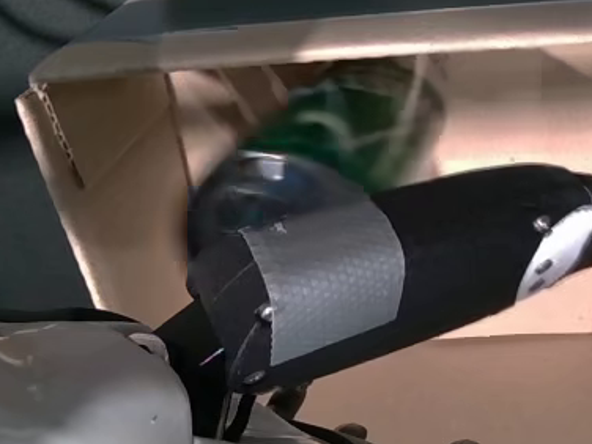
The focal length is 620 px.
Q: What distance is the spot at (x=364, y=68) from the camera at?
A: around 26.1 centimetres
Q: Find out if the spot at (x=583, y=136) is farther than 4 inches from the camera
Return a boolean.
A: true
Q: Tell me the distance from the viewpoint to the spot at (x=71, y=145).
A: around 20.4 centimetres
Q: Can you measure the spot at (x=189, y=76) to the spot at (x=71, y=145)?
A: around 8.7 centimetres
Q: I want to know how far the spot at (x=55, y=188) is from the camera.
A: around 20.0 centimetres
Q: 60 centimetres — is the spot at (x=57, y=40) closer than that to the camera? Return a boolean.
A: true
